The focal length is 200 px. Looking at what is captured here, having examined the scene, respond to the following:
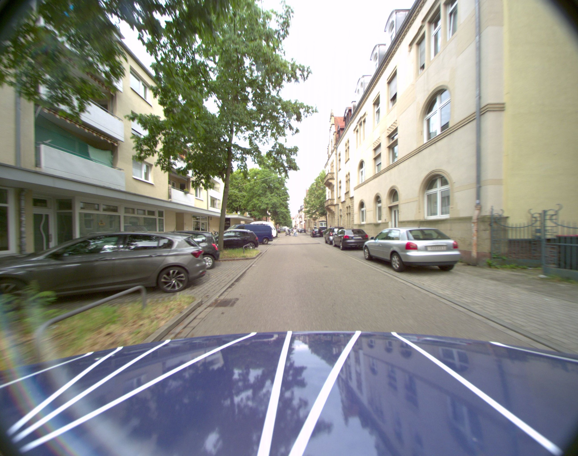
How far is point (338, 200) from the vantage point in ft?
88.6

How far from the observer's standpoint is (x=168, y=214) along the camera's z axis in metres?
16.2

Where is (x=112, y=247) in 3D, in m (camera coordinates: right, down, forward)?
(-3.96, 0.38, 4.52)

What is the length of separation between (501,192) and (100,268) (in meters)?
11.3

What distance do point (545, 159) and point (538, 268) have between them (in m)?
3.48

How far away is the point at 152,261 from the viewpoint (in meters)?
4.62

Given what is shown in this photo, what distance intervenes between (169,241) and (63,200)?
27.4ft

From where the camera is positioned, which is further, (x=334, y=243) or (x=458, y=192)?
(x=334, y=243)

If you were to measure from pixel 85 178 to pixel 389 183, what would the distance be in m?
16.3

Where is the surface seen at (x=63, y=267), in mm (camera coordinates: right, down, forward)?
(-4458, 733, 3995)

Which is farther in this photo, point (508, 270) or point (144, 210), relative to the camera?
point (144, 210)

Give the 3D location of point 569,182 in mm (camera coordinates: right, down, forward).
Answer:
(8916, -1539, 6487)

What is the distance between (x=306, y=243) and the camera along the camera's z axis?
1989cm

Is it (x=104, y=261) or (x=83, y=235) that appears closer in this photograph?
(x=104, y=261)

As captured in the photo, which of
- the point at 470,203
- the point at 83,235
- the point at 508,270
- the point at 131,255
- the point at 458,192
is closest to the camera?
the point at 131,255

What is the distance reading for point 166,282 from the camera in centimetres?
501

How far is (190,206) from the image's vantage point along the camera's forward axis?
19061 millimetres

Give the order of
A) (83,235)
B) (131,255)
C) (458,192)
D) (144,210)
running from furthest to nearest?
1. (144,210)
2. (83,235)
3. (458,192)
4. (131,255)

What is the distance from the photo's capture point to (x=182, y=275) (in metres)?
5.23

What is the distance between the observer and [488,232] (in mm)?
6655

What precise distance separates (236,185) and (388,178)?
36598 millimetres

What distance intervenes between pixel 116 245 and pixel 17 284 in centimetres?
151

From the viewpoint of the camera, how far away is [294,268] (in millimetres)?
8173
